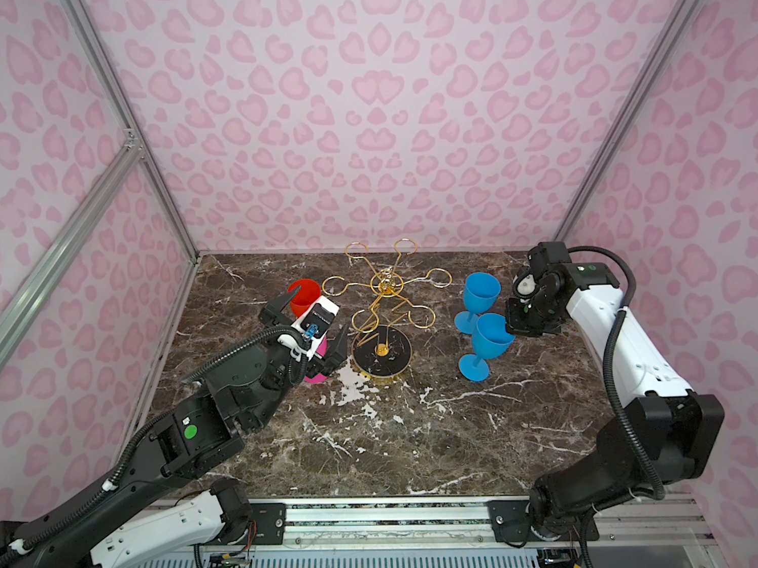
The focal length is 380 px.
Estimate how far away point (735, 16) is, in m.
0.673
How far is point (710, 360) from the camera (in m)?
0.744
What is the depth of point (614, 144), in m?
0.953
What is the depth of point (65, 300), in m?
0.751
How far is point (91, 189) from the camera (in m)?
0.809
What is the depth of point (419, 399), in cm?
91.5
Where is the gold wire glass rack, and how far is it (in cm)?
(379, 349), 96.7 cm
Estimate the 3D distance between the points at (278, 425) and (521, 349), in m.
0.648
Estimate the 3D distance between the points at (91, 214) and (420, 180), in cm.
79.8
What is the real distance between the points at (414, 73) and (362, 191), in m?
0.334
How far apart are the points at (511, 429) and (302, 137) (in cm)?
87.3
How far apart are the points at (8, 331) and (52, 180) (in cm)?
30.2
